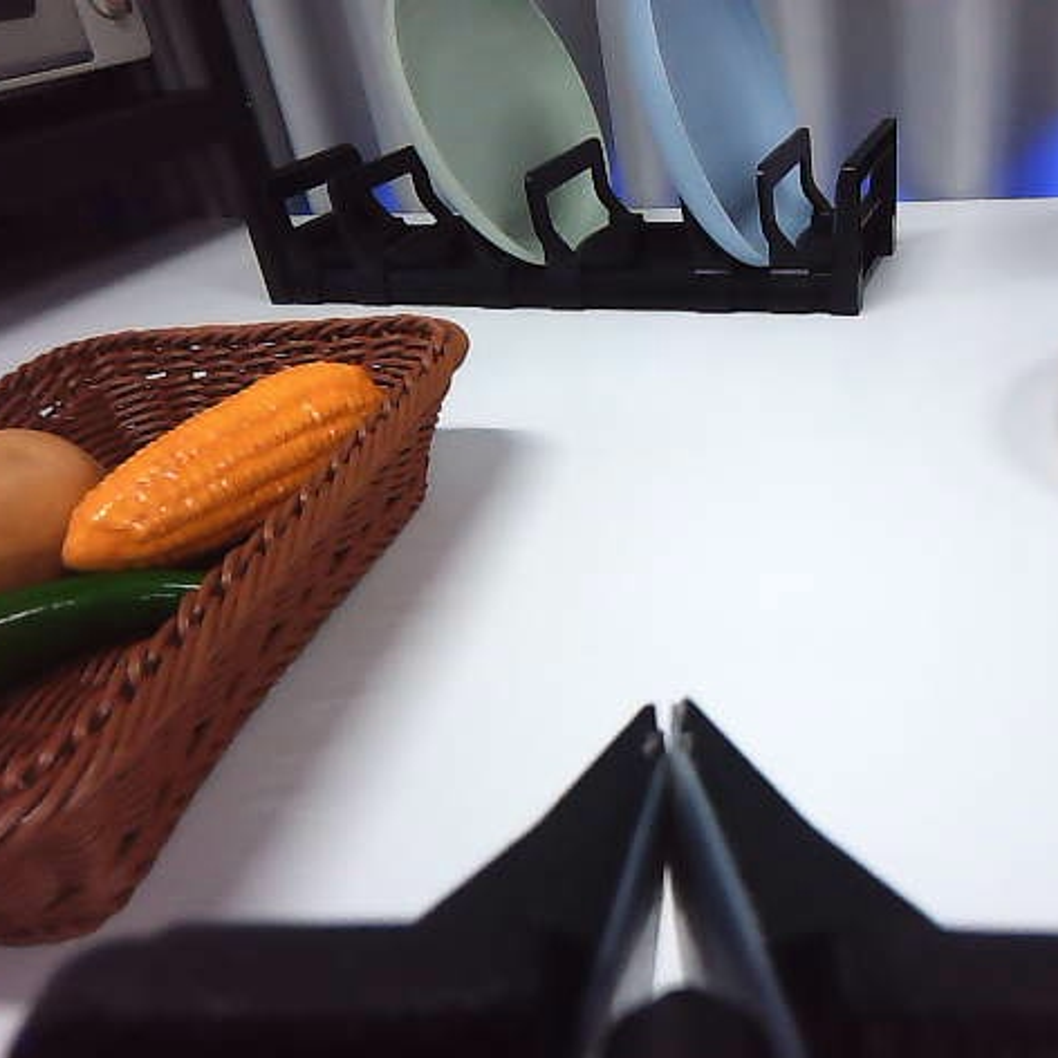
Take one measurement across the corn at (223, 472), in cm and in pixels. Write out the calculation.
Actual size ≈ 12.4 cm
Edge pixels: (68, 565), (376, 381)
Size in pixels = √((376 − 68)² + (565 − 381)²) = 359 px
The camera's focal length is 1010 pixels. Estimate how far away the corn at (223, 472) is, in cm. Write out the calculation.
Distance from the camera = focal length × actual size ÷ size in pixels = 1010 × 12.4 ÷ 359 = 34.9 cm
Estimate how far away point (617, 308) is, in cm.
59.3
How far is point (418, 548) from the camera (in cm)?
38.3
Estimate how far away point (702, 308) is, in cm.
57.4
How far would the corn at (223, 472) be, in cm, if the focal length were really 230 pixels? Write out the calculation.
Distance from the camera = focal length × actual size ÷ size in pixels = 230 × 12.4 ÷ 359 = 7.9 cm
